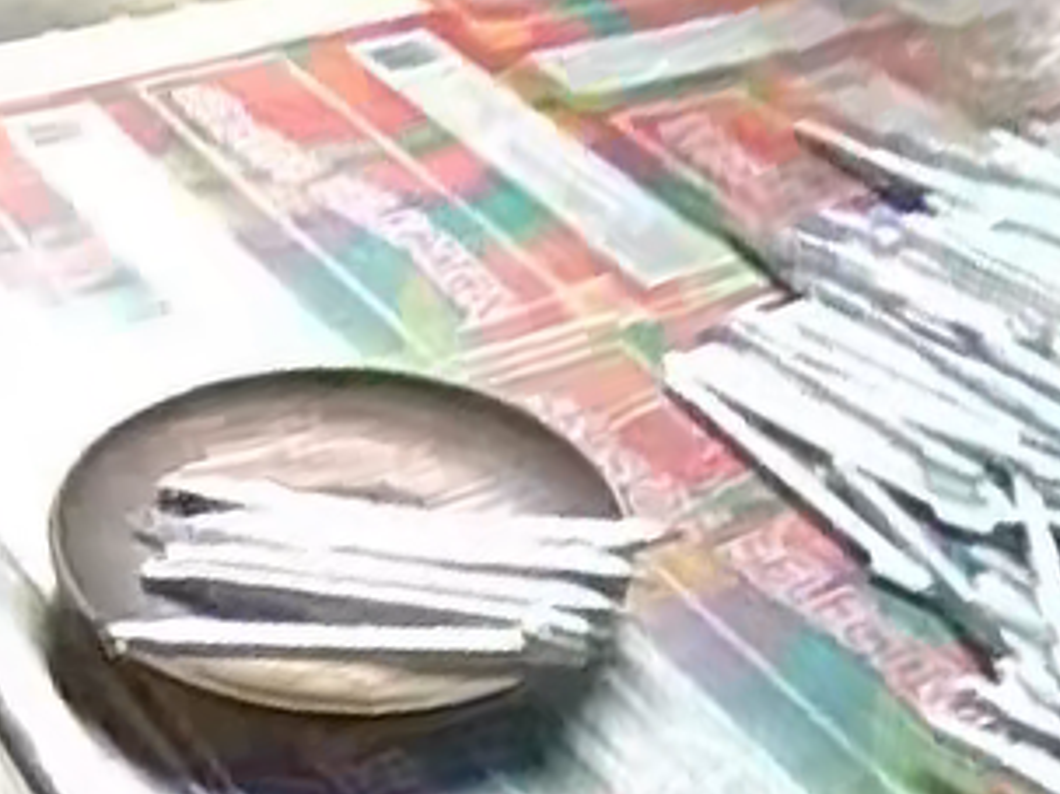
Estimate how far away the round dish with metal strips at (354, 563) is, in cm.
44.9
